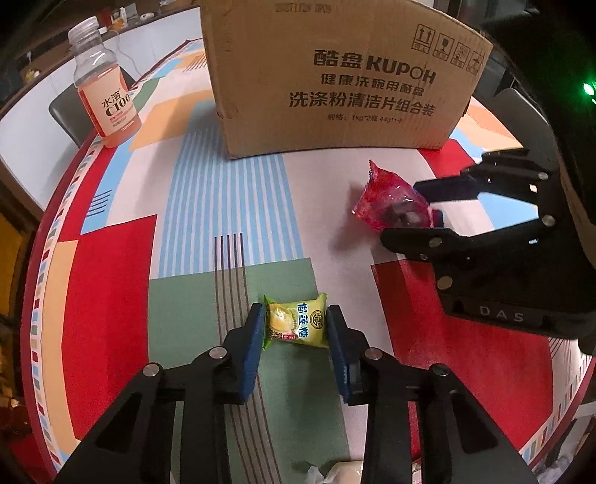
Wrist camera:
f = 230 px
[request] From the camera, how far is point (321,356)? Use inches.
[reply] Maybe 4.6 in.
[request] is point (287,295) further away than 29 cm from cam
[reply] No.
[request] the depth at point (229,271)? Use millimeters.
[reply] I'd say 137 mm.
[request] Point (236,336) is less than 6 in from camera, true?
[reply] Yes.
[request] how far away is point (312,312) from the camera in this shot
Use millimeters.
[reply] Approximately 115 mm.
